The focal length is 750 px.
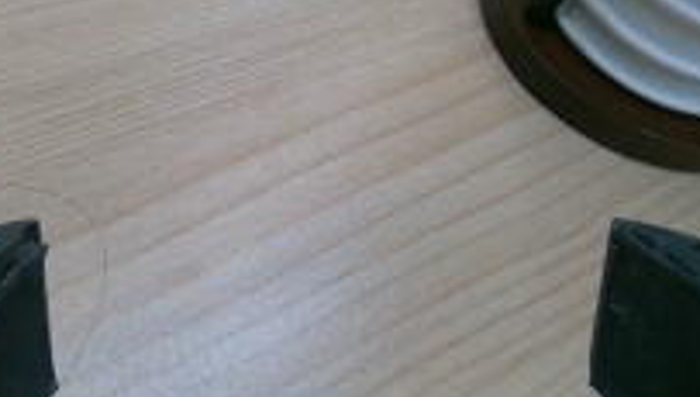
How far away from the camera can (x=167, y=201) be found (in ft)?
0.57

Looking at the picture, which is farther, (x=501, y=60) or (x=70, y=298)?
(x=501, y=60)

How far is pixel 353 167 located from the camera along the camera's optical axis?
7.55 inches

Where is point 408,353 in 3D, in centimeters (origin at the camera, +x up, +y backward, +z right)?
(-3.5, -17.0, 1.2)

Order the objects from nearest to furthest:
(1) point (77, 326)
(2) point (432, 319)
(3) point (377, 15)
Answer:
(1) point (77, 326), (2) point (432, 319), (3) point (377, 15)

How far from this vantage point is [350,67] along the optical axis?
8.19 inches

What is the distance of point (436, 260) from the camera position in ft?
0.60

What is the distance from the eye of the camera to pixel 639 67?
20.7 centimetres

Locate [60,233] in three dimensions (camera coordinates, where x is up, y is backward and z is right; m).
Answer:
(-0.008, -0.162, -0.066)

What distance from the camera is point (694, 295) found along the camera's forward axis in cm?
8.6

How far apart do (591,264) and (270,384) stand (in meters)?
0.09

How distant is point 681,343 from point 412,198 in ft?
0.35

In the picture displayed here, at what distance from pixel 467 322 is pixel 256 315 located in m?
0.05

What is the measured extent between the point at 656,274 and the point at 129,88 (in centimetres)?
13.6

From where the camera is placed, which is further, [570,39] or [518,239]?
[570,39]

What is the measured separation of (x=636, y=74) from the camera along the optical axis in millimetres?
209

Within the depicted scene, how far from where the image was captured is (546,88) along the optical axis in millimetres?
215

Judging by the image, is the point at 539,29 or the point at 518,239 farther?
the point at 539,29

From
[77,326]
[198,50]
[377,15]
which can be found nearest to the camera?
[77,326]

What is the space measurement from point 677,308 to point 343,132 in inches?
4.63

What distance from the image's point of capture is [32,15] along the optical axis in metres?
0.19

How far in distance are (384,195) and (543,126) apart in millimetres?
53

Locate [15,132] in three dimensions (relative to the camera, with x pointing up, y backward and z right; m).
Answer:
(0.016, -0.171, -0.081)
